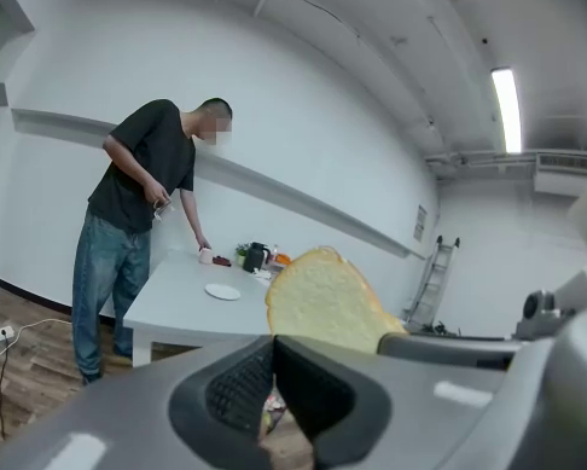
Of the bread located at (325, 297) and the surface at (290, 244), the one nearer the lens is the bread located at (325, 297).
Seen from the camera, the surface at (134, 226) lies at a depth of 0.69 m.
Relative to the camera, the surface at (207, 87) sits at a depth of 1.02 m.
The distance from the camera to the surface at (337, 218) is 1.94 m.
